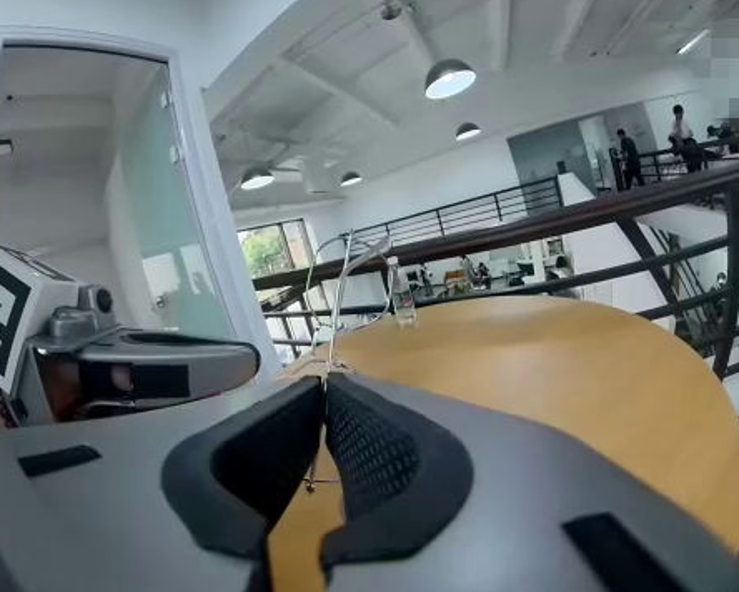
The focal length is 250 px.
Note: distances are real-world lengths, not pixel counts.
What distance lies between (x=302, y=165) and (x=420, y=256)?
3.211 m

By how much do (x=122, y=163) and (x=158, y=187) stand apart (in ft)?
0.687

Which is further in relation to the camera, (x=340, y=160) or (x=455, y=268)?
(x=455, y=268)

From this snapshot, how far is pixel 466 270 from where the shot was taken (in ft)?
16.265

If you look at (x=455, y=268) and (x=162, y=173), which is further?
(x=455, y=268)

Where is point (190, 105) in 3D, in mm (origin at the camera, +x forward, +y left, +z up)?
(784, 830, 882)

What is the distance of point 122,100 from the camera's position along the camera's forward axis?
593 millimetres

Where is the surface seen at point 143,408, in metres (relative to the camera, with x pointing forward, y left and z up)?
(0.104, 0.120, -0.069)

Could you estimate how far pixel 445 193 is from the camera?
4.434m

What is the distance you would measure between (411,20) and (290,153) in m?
2.731

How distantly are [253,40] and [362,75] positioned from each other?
2685 millimetres

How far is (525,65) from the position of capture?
2.851m

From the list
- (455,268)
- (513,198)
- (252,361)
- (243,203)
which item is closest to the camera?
(252,361)

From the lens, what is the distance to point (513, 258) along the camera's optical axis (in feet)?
16.417

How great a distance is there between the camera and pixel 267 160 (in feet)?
11.748

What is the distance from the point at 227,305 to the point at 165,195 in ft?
1.996

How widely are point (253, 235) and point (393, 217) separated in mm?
2776

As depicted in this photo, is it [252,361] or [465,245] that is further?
[465,245]

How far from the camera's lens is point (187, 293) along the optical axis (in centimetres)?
103.7

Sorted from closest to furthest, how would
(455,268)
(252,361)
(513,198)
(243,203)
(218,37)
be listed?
(252,361)
(218,37)
(243,203)
(513,198)
(455,268)

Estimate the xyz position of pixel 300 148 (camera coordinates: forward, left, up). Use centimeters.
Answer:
(364.1, 111.9, 246.2)

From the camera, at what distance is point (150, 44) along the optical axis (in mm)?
534

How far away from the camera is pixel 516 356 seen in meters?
0.514
